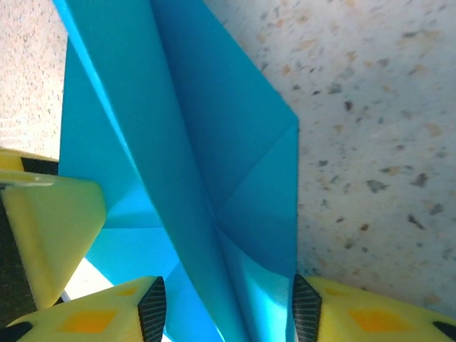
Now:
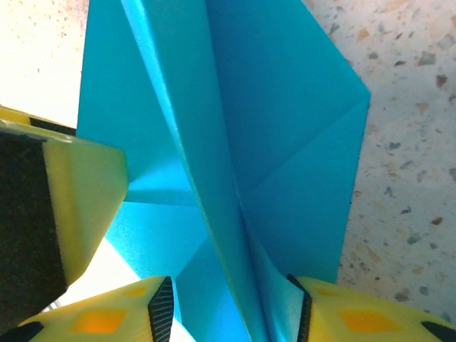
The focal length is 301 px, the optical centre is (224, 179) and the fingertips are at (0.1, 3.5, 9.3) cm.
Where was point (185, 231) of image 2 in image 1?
[166, 250]
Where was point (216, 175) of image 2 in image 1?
[183, 199]
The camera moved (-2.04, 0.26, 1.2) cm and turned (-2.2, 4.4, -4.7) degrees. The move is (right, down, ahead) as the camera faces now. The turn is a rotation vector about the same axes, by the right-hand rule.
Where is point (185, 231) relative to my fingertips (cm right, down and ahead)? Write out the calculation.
Same point in image 1: (166, 250)
Lens distortion: small
With the camera's turn undone = (166, 250) rotated by (2.2, -4.4, 4.7) degrees = (137, 233)
Disparity in x = 137 - 185 = -48 px
Pixels from centre = 137 - 224 = -87 px
Depth = (focal length * move right - pixels from centre * move ahead) / disparity = (301 * (-2.04) - (-87) * 1.2) / (-48) = (-614.04 - (-104.4)) / (-48) = -509.64 / (-48) = 10.6 cm
Right of the camera = (x - centre x) * depth / focal length = (185 - 224) * 10.6 / 301 = -1.4 cm
Down from the camera = (y - centre y) * depth / focal length = (231 - 179) * 10.6 / 301 = 1.8 cm
Offset = (right, down, depth) - fingertips = (-1.4, 1.8, 10.6) - (0.1, 3.5, 9.3) = (-1.5, -1.7, 1.3) cm
Would the fingertips close on that exact spot? no
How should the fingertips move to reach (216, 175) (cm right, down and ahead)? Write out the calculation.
Same point in image 1: (183, 199)
Lens distortion: small
With the camera's turn undone = (183, 199) rotated by (2.2, -4.4, 4.7) degrees = (158, 183)
Disparity in x = 158 - 216 = -58 px
Pixels from centre = 158 - 224 = -66 px
Depth = (focal length * move right - pixels from centre * move ahead) / disparity = (301 * (-2.04) - (-66) * 1.2) / (-58) = (-614.04 - (-79.2)) / (-58) = -534.84 / (-58) = 9.2 cm
Right of the camera = (x - centre x) * depth / focal length = (216 - 224) * 9.2 / 301 = -0.2 cm
Down from the camera = (y - centre y) * depth / focal length = (175 - 179) * 9.2 / 301 = -0.1 cm
Offset = (right, down, depth) - fingertips = (-0.2, -0.1, 9.2) - (0.1, 3.5, 9.3) = (-0.3, -3.6, -0.1) cm
Would the fingertips close on that exact spot? no
